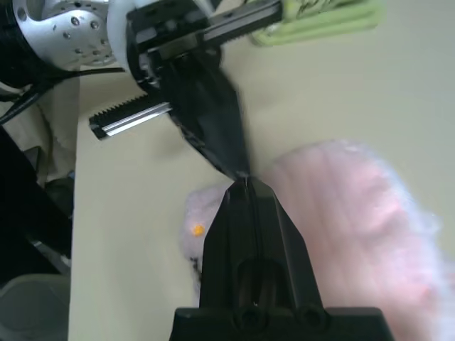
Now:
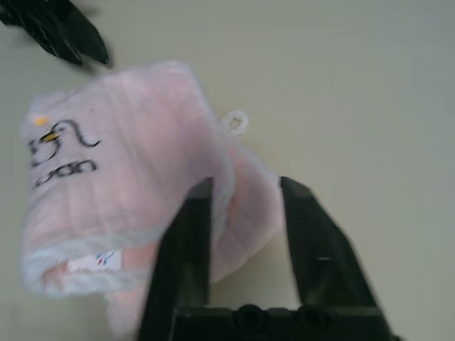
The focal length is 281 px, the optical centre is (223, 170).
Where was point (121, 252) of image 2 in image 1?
out of view
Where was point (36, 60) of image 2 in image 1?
[173, 144]
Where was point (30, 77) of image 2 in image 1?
[168, 163]
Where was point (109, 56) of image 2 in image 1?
[248, 142]
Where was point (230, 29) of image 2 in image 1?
[386, 106]
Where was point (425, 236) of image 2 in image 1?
out of view
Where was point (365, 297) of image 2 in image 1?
on the gripper
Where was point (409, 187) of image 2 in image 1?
out of view
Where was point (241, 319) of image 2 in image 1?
on the gripper
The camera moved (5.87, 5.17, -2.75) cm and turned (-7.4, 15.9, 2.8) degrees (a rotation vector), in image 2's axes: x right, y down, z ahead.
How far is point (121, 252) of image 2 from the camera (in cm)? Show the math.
In image 1: out of view, so can't triangulate
Estimated depth ~ 13.7 cm
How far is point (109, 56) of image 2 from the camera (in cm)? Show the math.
In image 1: (248, 142)
Lens distortion: small
Corrected for the turn = (248, 142) rotated by (7.4, -15.9, -2.8) degrees = (167, 104)
Shift in x = 167 - 109 = 58 px
Pixels from centre = 167 - 223 = -56 px
Depth = (focal length * move right - pixels from centre * move ahead) / shift = (281 * 5.87 - (-56) * (-2.75)) / 58 = (1649.47 - 154) / 58 = 1495.47 / 58 = 25.8 cm
